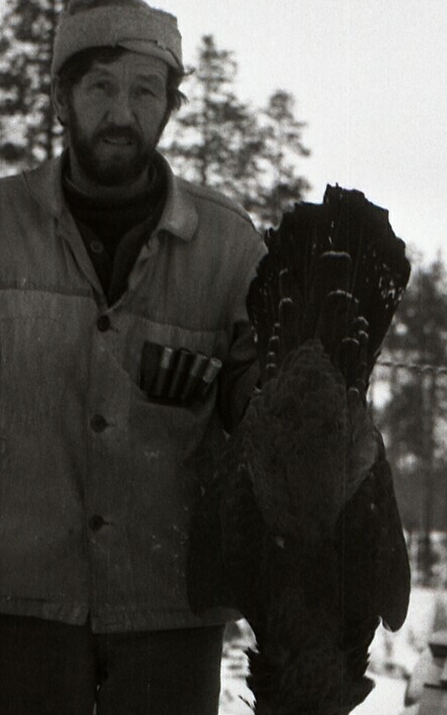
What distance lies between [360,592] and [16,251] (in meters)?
1.07

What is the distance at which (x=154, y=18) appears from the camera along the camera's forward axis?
3.16 meters

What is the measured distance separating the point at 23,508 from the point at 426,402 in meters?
40.1

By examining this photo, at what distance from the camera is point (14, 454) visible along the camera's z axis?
10.1 ft

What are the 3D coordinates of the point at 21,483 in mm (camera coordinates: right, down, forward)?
(-444, 277, 3064)

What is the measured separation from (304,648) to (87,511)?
0.61 m

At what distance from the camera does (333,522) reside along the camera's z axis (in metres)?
2.75

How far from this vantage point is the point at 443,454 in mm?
51356

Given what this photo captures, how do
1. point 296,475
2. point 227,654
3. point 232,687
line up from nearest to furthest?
point 296,475
point 232,687
point 227,654

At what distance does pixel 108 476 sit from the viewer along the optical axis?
10.0ft

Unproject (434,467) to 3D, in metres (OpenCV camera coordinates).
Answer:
(7.40, 3.88, 49.47)

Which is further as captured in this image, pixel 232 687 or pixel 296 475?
pixel 232 687

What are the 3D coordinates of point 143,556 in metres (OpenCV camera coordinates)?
(-0.17, 0.43, 3.05)

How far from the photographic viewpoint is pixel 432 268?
1584 inches

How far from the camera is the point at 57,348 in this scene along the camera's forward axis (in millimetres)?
3081

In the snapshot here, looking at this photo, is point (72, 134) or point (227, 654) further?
point (227, 654)

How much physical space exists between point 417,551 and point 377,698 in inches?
956

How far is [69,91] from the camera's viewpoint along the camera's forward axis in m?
3.20

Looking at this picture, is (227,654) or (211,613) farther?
(227,654)

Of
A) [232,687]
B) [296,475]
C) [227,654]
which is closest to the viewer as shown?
[296,475]

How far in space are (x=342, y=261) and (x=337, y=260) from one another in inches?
0.4

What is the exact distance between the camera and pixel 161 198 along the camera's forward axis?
128 inches

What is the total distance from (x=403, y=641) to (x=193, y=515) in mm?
16836
